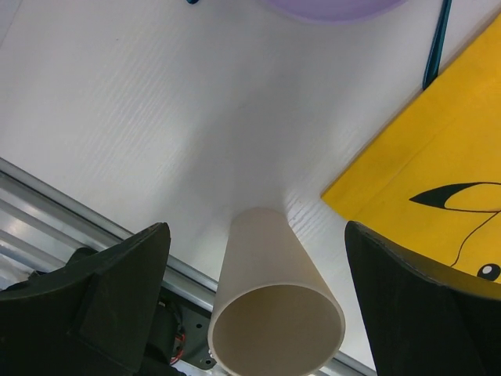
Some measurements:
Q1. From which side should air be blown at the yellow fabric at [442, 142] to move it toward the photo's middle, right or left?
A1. right

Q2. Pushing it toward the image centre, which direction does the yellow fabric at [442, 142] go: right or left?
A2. left

